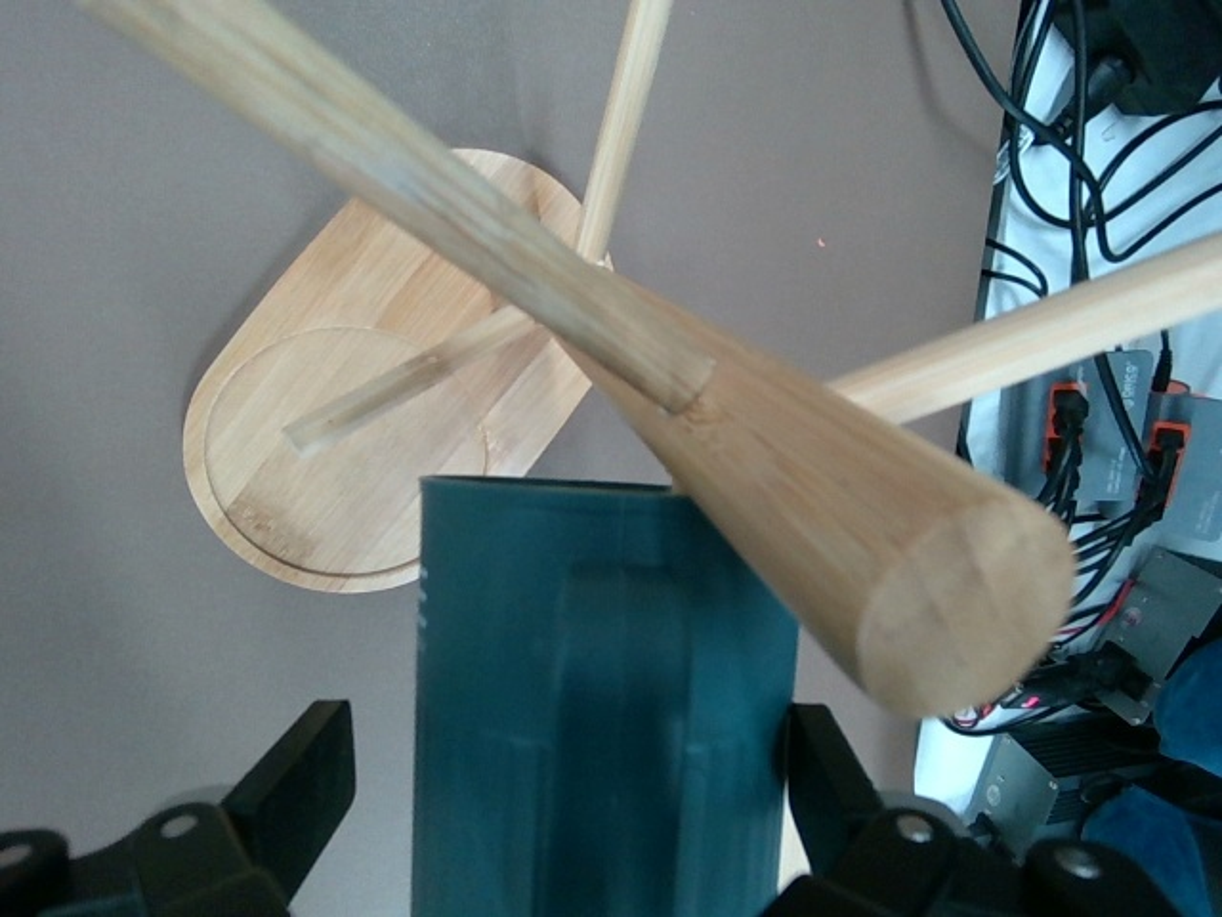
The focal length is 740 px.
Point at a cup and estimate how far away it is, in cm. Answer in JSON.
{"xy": [602, 709], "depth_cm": 11.1}
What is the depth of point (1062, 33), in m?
0.368
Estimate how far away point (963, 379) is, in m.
0.101
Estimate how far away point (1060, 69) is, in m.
0.373
